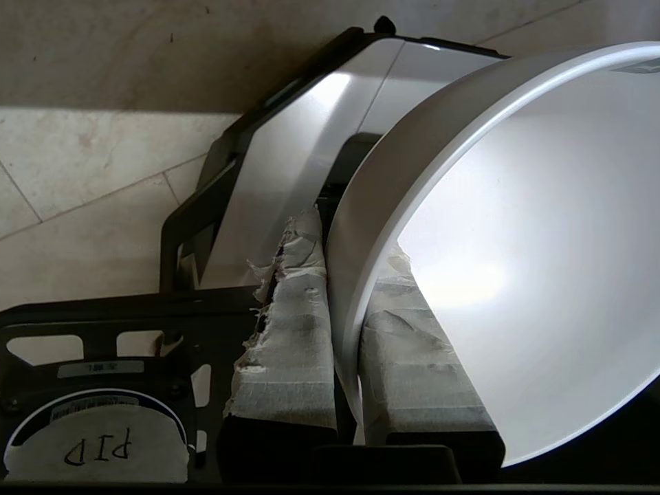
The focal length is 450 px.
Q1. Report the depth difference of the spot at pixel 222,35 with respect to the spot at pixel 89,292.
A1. -9.0 cm

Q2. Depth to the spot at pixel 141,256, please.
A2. 67.5 cm

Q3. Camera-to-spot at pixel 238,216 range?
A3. 45.6 cm

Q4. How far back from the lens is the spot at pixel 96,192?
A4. 61.2 cm

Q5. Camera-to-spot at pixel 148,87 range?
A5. 57.9 cm

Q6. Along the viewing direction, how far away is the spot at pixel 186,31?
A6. 56.8 cm

